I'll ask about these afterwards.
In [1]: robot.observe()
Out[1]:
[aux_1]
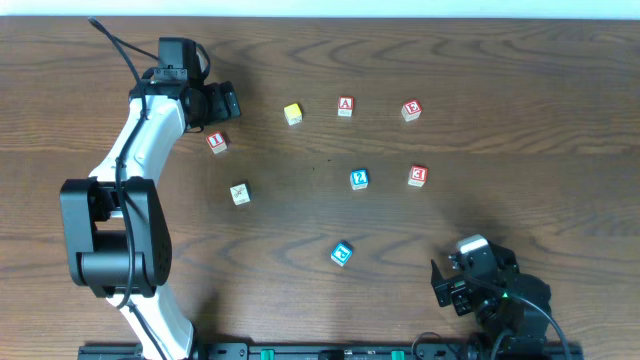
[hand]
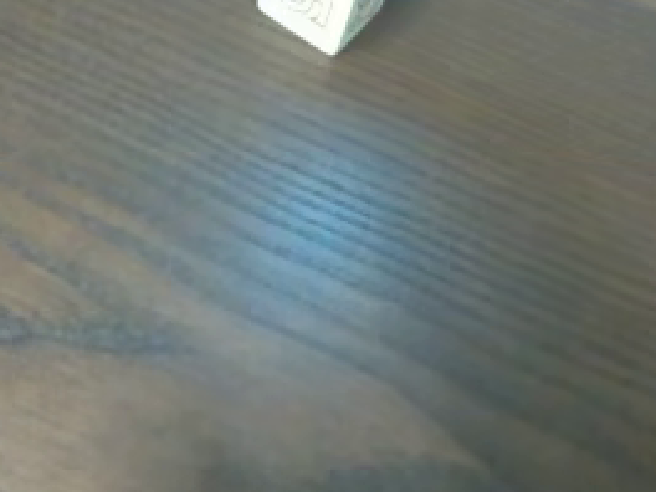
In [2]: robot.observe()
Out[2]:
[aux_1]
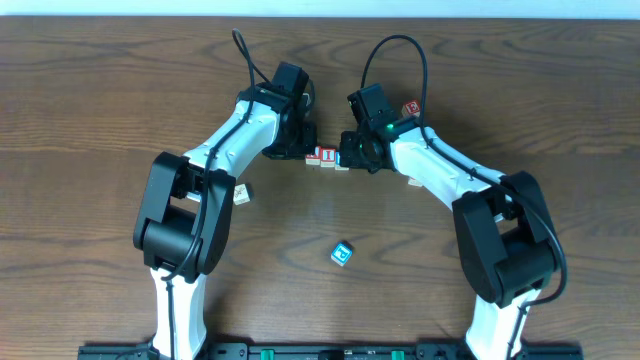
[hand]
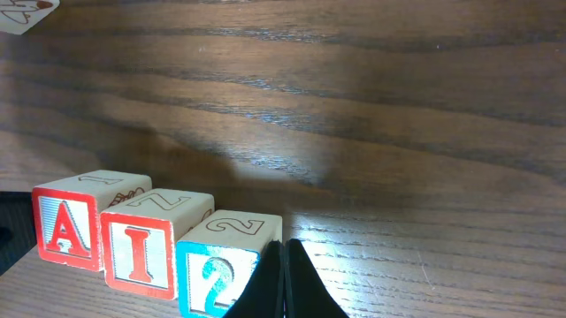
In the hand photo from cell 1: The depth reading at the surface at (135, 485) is 17.5 cm.
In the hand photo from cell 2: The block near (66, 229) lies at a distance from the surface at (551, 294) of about 17.2 cm.
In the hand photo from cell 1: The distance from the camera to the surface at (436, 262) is 21.9 cm.
